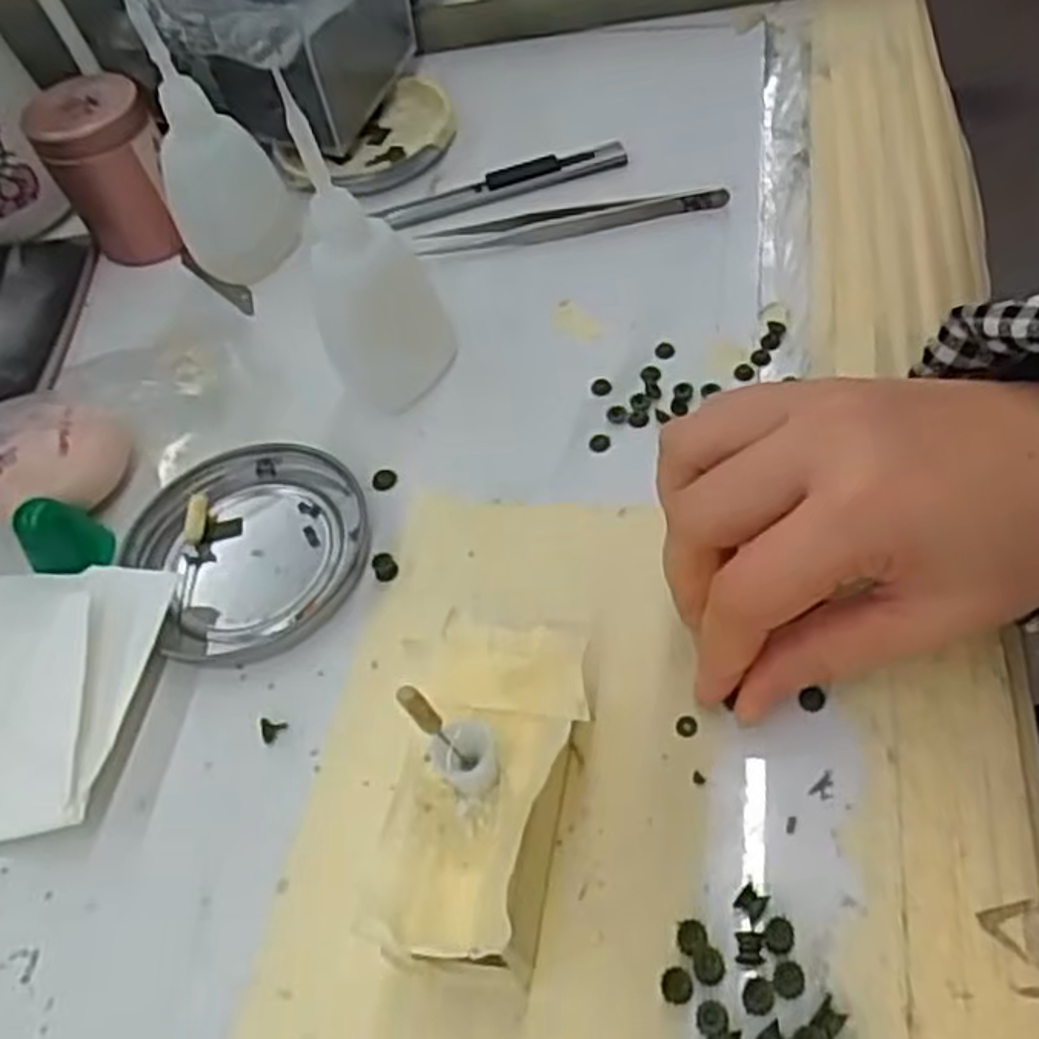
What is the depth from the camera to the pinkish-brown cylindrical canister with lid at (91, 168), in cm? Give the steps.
Edge pixels: (67, 79), (158, 263)
True size across the line of sight ~ 8.4 cm
Apparent size = sqrt((158 - 67)**2 + (263 - 79)**2) = 205 px
Focal length ~ 1020 px
Depth = focal length * true size / apparent size = 1020 * 8.4 / 205 = 41.8 cm
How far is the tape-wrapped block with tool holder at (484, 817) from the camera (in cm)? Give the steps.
Edge pixels: (503, 625), (443, 968)
True size across the line of sight ~ 8.8 cm
Apparent size = sqrt((503 - 443)**2 + (968 - 625)**2) = 348 px
Depth = focal length * true size / apparent size = 1020 * 8.8 / 348 = 25.8 cm
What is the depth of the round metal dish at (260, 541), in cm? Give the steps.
Edge pixels: (118, 554), (369, 554)
True size across the line of sight ~ 8.2 cm
Apparent size = 369 - 118 = 251 px
Depth = focal length * true size / apparent size = 1020 * 8.2 / 251 = 33.3 cm
